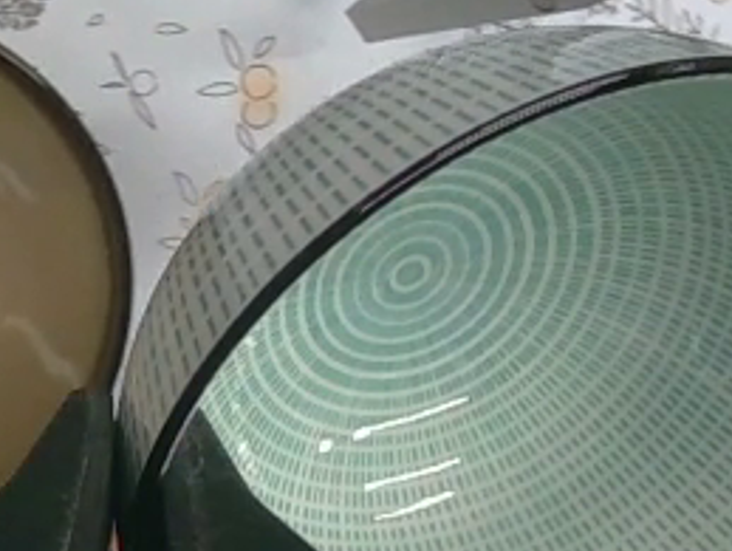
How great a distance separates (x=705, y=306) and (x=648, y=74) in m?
0.073

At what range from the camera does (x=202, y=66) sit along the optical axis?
0.278 metres

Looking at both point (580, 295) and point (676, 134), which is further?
point (580, 295)

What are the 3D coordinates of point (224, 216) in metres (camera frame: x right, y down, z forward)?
(-0.016, -0.007, 0.123)

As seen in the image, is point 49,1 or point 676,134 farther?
point 49,1

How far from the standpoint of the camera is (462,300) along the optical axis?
178mm

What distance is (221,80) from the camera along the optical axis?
0.924ft

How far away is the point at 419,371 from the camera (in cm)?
18.2

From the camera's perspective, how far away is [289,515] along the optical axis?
0.576ft

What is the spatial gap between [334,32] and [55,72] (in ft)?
0.251

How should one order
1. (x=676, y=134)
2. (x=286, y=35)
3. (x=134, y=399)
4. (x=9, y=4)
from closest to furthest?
(x=134, y=399), (x=676, y=134), (x=9, y=4), (x=286, y=35)

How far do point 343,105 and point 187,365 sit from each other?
3.5cm

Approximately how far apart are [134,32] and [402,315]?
12.9 cm

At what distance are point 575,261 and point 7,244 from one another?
120 mm

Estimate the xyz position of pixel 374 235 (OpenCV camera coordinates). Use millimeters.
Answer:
(1, -6, 161)

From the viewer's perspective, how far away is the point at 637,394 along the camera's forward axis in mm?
185

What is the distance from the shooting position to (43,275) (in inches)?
8.77

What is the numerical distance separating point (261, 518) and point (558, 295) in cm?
9.1

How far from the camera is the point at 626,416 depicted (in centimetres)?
18.6

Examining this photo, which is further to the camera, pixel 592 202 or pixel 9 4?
pixel 9 4

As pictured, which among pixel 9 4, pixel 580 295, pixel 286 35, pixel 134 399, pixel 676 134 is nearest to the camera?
pixel 134 399

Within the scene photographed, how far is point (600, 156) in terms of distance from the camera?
158 mm

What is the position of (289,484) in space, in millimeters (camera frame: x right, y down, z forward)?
(-12, 33, 175)
